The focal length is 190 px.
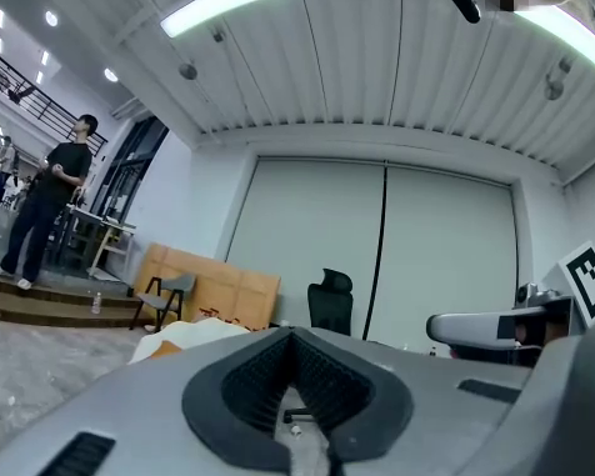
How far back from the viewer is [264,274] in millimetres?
1824

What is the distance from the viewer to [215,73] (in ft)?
5.287

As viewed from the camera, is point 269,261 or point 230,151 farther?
point 230,151

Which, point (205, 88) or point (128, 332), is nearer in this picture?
point (128, 332)

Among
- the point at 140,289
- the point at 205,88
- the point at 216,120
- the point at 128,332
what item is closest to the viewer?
the point at 128,332

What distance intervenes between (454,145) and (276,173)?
89.14 inches

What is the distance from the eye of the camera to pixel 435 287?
5.337 ft

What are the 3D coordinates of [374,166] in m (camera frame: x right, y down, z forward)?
(0.954, -0.879, 2.168)

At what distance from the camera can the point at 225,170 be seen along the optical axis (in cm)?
245.4

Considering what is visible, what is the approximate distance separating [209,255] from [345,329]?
166.1 cm

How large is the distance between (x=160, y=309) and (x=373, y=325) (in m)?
1.997

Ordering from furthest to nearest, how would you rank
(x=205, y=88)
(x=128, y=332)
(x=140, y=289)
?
(x=140, y=289), (x=205, y=88), (x=128, y=332)

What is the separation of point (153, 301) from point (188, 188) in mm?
1779

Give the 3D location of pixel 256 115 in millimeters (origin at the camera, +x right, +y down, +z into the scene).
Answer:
(-533, -1649, 2231)

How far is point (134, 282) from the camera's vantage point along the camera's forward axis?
2.131 metres

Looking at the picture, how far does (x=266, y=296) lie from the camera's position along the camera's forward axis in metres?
1.746

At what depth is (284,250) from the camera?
2107 mm

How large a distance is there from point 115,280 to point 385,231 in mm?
3583

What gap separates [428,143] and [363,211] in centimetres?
115.2

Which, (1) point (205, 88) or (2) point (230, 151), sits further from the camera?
(2) point (230, 151)

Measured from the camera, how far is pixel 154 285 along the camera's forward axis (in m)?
1.920

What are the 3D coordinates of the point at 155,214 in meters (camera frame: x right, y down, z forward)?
(-2.282, -0.384, 2.578)

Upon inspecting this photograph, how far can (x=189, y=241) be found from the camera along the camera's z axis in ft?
7.293
